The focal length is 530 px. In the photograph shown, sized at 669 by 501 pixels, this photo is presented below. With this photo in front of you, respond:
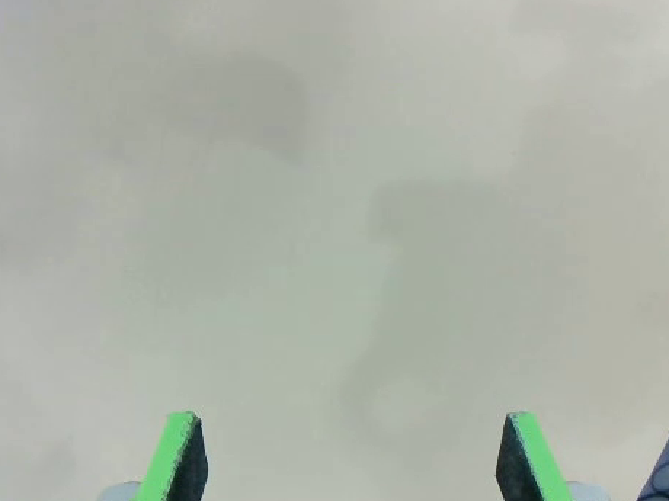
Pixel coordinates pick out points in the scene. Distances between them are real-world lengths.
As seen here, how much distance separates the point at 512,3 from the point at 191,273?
10.22 inches

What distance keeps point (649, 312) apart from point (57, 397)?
1.335 feet

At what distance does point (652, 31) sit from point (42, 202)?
421mm

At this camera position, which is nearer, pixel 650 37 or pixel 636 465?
pixel 650 37

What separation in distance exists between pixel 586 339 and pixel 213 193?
251mm

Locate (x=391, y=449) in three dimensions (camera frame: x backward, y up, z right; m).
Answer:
(-0.316, -0.126, 0.036)

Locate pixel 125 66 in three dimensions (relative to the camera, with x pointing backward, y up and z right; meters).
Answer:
(-0.298, 0.117, -0.130)

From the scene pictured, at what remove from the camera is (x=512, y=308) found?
12.12 inches

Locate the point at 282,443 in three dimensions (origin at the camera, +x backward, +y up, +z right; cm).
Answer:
(-31.5, -12.2, -3.4)

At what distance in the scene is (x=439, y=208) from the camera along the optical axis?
0.303 m

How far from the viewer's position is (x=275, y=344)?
310 millimetres

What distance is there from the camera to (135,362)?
0.312 meters

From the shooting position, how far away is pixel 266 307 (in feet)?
1.012

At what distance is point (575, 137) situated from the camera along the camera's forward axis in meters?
0.299

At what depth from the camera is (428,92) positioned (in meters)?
0.298

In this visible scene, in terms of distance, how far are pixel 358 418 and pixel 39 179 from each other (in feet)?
0.845

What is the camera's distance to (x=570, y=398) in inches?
12.31

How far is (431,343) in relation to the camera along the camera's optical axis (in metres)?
0.310

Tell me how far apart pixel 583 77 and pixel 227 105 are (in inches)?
8.70
